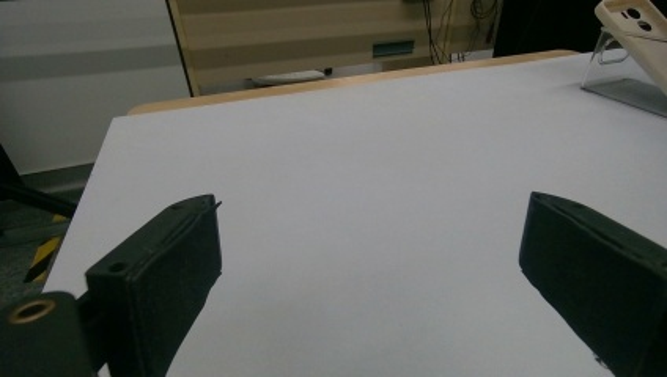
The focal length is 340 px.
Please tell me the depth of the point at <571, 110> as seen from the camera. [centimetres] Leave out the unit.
38.3
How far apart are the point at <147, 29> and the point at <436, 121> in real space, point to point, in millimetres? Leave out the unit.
1232
